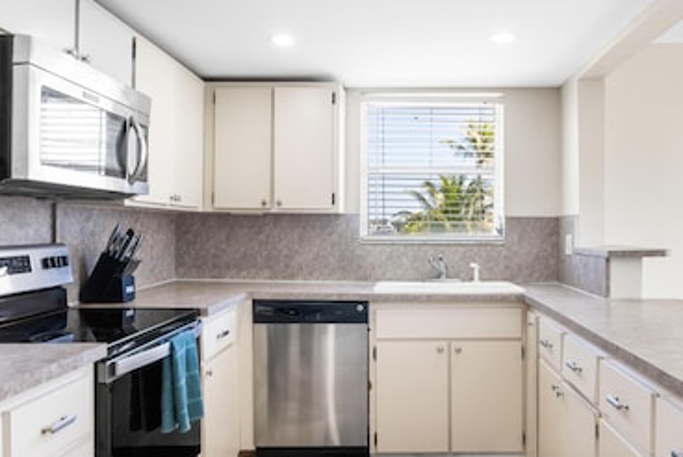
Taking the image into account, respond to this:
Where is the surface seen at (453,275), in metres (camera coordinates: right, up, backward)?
(0.75, -0.31, -3.57)

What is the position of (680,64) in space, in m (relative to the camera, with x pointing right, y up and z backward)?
(2.08, 1.01, -3.19)

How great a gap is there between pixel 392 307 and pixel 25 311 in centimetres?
168

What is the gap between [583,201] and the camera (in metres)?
3.07

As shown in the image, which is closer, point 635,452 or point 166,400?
point 635,452

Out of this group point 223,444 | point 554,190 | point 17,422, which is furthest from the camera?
point 554,190

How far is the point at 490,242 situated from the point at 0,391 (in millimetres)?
2876

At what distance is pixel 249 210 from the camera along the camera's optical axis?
3.43 m

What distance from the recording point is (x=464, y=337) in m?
2.95

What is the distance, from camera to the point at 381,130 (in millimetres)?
3718

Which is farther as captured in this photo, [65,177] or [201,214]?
[201,214]

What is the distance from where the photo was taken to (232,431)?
2.95 metres

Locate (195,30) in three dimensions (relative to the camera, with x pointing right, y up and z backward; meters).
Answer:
(-0.67, 0.93, -2.67)

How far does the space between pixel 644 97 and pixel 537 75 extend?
0.70m

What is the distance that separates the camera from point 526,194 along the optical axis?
11.6 ft

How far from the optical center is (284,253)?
12.1 ft

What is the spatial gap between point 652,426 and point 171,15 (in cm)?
240

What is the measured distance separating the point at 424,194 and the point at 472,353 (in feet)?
3.89

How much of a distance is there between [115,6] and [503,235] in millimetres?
2506

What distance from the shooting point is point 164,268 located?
359cm

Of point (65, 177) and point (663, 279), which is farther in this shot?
point (663, 279)

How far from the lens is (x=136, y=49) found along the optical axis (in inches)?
102

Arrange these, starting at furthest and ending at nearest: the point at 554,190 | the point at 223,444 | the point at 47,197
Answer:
the point at 554,190
the point at 223,444
the point at 47,197
